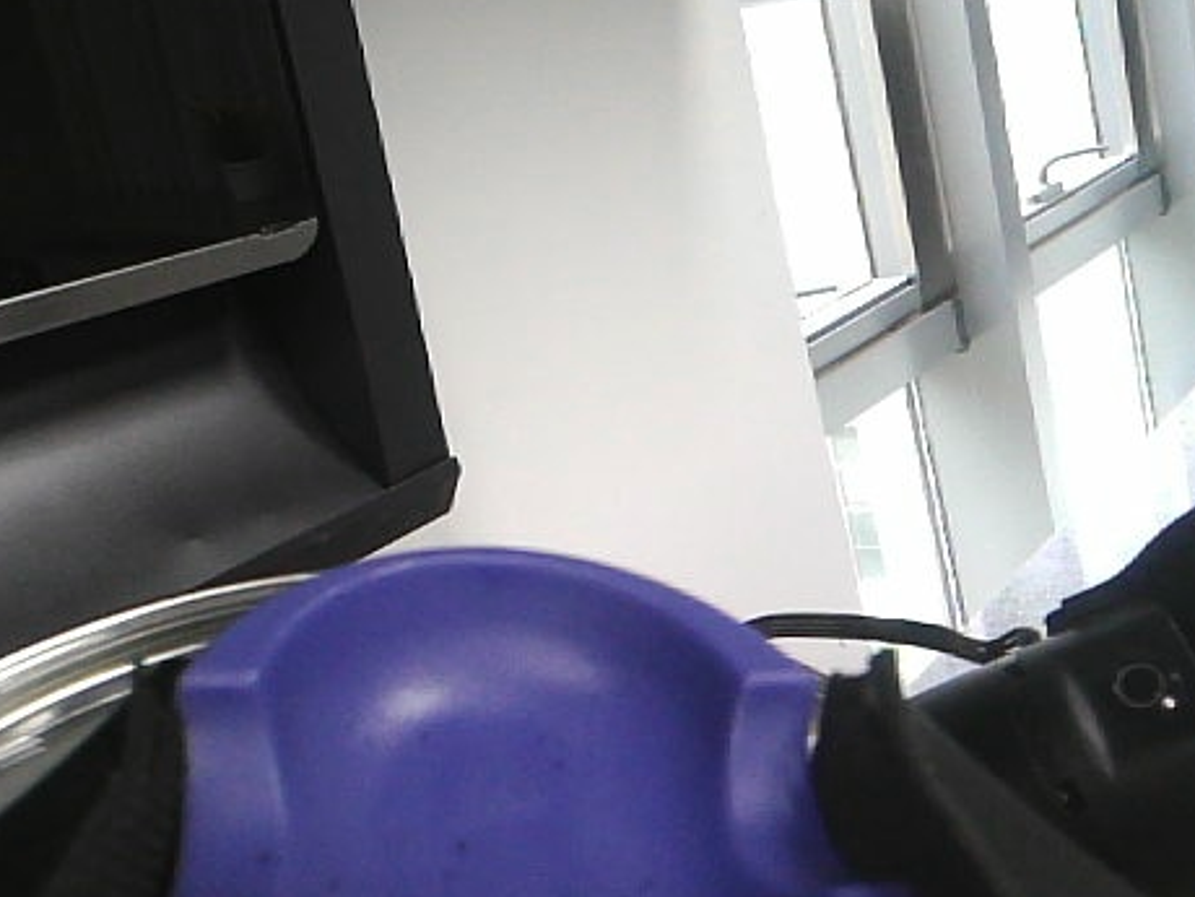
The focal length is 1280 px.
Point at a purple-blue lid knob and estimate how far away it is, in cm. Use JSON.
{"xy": [502, 828], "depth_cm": 10.9}
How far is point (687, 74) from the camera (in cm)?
71.2
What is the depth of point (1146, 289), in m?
2.374
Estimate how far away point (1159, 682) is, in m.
0.260
